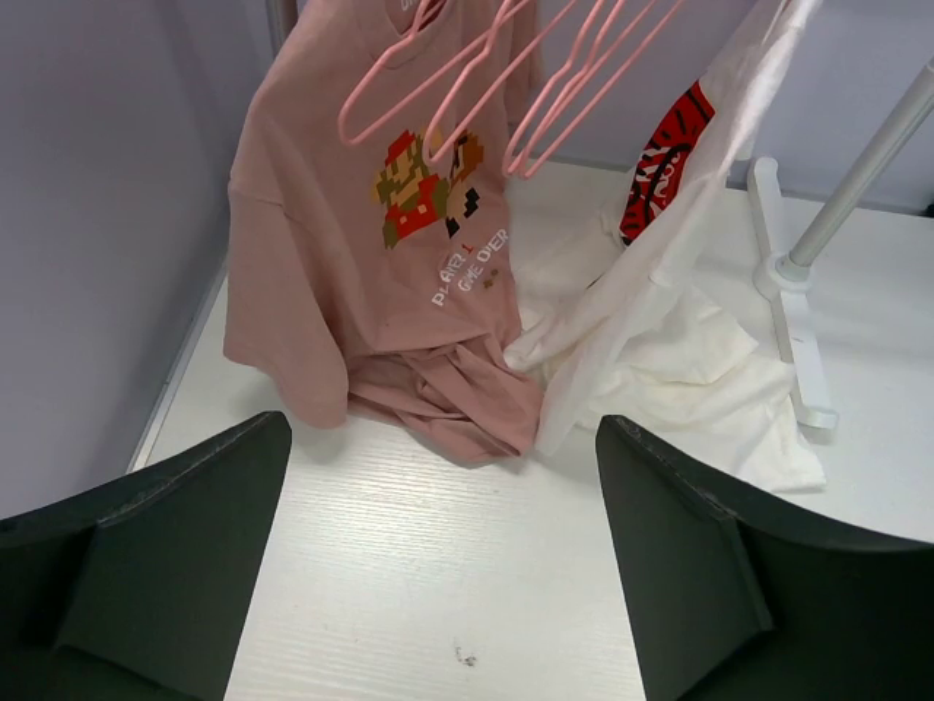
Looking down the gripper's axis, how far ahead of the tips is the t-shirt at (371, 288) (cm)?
~25.7 cm
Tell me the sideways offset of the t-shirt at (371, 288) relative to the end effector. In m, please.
Left 0.069 m
